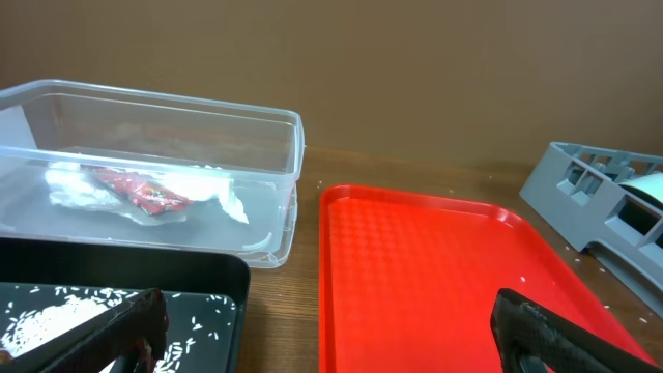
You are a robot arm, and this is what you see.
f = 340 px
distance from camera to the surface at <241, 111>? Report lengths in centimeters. It's roughly 43.3 cm from the lens.
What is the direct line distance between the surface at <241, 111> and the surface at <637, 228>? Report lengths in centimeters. It's about 50.9 cm.
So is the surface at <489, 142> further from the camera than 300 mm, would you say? yes
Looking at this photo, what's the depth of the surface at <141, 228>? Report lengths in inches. I'd estimate 13.3 in.
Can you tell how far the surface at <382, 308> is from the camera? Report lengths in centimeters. Approximately 31.7 cm.
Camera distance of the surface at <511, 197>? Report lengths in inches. The camera is 22.5 in from the surface at <511, 197>.
